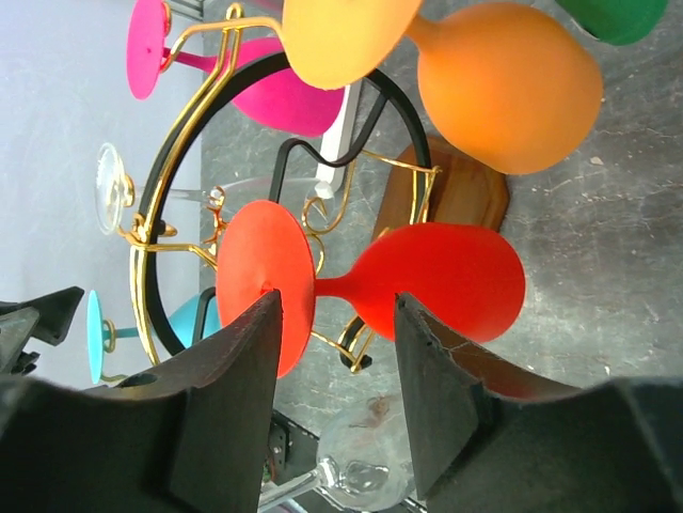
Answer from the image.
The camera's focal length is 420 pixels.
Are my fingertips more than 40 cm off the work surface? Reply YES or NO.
NO.
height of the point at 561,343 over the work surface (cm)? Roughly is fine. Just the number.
0
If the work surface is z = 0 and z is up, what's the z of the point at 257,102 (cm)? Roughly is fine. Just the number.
17
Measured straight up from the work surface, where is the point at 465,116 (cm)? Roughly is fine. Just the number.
18
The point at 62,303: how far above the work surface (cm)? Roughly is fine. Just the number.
28
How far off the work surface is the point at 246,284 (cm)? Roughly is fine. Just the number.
27
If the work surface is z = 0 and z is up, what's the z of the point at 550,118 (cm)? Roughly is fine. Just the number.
15
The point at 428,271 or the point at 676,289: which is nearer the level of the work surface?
point at 676,289
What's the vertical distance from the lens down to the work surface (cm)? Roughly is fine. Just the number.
36
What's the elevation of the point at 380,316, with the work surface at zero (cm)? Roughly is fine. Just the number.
20
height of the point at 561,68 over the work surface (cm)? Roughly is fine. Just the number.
15
